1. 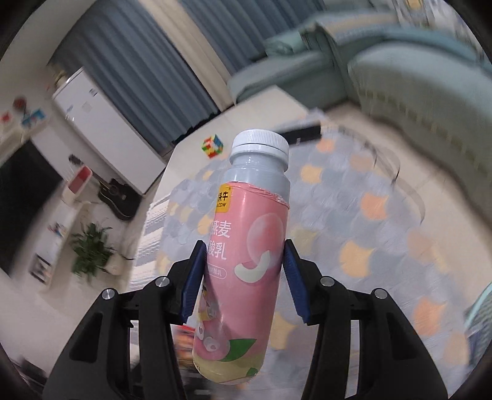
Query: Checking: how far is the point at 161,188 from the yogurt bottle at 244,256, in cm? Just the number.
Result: 76.9
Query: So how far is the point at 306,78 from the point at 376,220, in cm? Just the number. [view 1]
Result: 108.3
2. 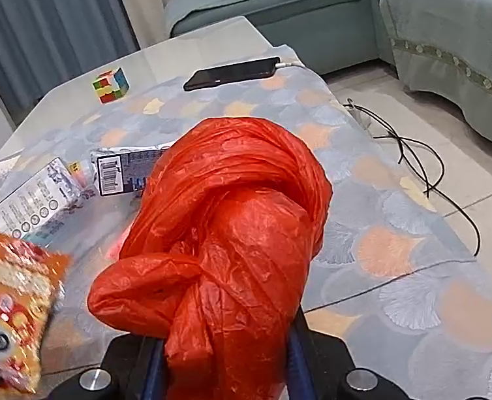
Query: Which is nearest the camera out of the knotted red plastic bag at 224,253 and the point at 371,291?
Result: knotted red plastic bag at 224,253
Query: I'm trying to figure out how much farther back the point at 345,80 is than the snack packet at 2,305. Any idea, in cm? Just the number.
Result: 125.0
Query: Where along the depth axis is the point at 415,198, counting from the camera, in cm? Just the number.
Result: 31.6
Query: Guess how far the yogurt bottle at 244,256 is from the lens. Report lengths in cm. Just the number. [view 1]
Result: 9.4
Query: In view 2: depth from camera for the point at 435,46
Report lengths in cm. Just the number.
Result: 99.1
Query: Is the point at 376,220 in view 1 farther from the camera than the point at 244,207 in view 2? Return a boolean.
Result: true
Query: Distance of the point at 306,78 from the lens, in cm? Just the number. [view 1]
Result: 95.8
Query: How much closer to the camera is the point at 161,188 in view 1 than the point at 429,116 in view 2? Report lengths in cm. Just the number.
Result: 36.4
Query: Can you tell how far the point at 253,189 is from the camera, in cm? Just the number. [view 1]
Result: 10.4
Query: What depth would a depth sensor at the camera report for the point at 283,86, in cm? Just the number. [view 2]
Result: 57.3
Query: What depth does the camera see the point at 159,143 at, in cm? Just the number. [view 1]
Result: 209.8
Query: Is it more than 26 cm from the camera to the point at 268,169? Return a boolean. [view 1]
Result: false
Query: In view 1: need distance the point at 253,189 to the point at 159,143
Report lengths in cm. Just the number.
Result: 236.8
